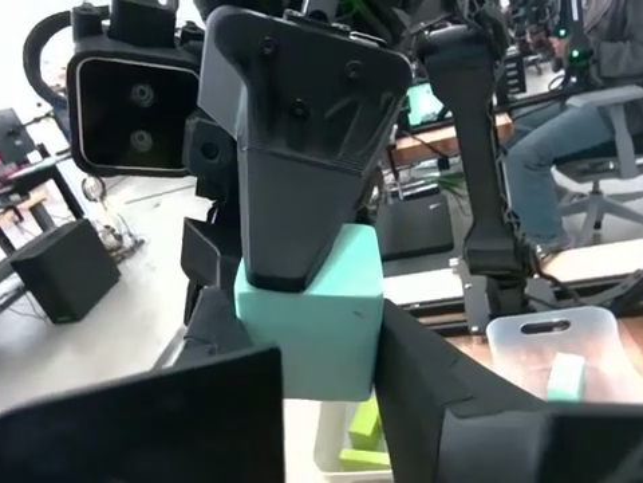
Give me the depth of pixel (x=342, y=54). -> Depth: 4.1 inches.
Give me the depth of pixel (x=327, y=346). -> Depth: 3.6 inches.
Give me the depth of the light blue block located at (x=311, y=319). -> Depth: 3.5 inches.
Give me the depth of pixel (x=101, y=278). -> Depth: 134.6 inches.
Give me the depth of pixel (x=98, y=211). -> Depth: 168.5 inches.
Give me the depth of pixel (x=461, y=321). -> Depth: 26.0 inches.
